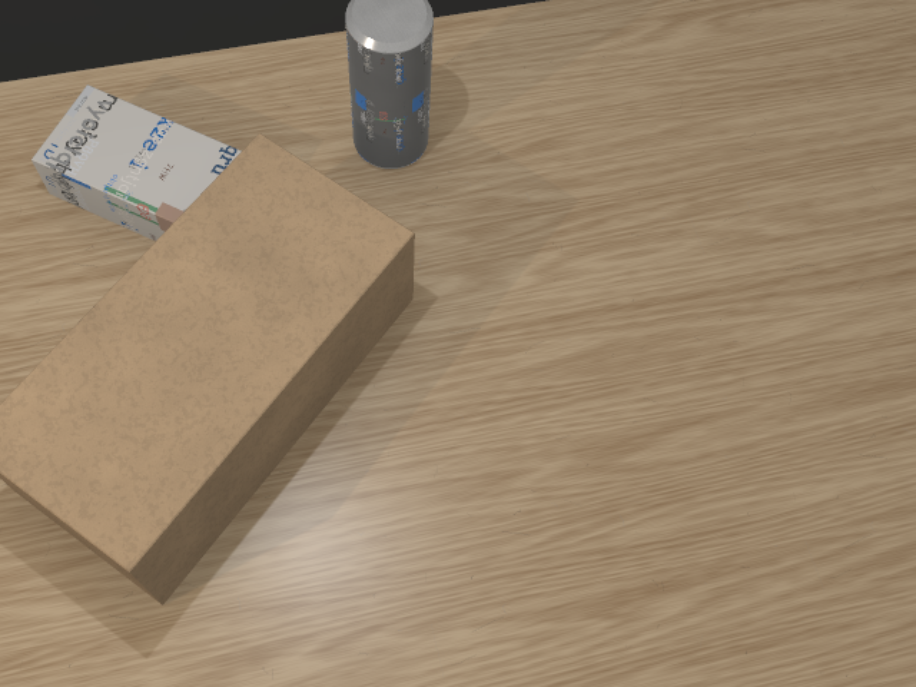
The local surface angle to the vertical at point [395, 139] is 0°.
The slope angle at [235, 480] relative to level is 90°.
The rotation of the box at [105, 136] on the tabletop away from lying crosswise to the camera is 25°.
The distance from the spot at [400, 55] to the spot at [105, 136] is 0.21 metres.
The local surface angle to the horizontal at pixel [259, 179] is 0°.
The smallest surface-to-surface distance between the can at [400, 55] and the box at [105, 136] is 0.08 metres.
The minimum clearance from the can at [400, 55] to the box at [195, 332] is 0.07 metres.
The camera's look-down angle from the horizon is 66°.
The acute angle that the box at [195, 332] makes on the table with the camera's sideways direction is 55°.
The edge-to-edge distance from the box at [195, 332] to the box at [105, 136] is 0.01 metres.
